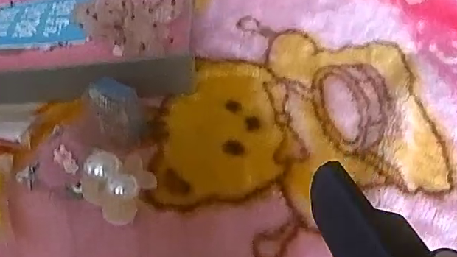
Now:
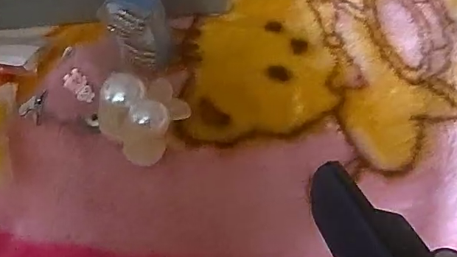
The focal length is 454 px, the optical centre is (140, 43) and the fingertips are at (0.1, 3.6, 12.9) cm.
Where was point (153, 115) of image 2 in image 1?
[126, 186]
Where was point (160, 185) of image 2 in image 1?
[132, 240]
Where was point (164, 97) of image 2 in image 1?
[135, 170]
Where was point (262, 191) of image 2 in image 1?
[216, 245]
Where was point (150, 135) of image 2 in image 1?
[124, 201]
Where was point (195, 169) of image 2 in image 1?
[161, 227]
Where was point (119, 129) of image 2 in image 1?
[99, 197]
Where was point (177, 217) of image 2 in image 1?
out of view
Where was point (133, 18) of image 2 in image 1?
[111, 102]
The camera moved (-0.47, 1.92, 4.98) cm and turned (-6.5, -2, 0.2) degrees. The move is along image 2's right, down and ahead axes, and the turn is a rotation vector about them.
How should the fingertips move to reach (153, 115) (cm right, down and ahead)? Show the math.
Same point in image 1: (126, 186)
Lens distortion: too large to triangulate
Depth ≈ 20.8 cm
Right of the camera = (x - centre x) × depth / focal length = (153 - 140) × 20.8 / 454 = 0.6 cm
Down from the camera = (y - centre y) × depth / focal length = (115 - 43) × 20.8 / 454 = 3.3 cm
Offset = (right, down, depth) - fingertips = (0.6, 3.3, 20.8) - (0.1, 3.6, 12.9) = (0.5, -0.3, 7.9) cm
Would closing now pinch that exact spot? no
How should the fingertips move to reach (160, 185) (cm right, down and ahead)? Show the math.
Same point in image 1: (132, 240)
Lens distortion: significant, but it mostly cancels in the depth
With the camera's turn undone = (132, 240) rotated by (6.5, 2, -0.2) degrees = (148, 181)
Parallax in x = 148 - 160 = -12 px
Pixels from centre = 148 - 140 = 8 px
Depth = (focal length × move right - pixels from centre × move ahead) / parallax = (454 × (-0.47) - 8 × 4.98) / (-12) = (-213.38 - 39.84) / (-12) = -253.22 / (-12) = 21.1 cm
Right of the camera ≈ 1.0 cm
Down from the camera ≈ 6.8 cm
Offset = (right, down, depth) - fingertips = (1.0, 6.8, 21.1) - (0.1, 3.6, 12.9) = (0.9, 3.2, 8.2) cm
Would closing now pinch that exact spot? no
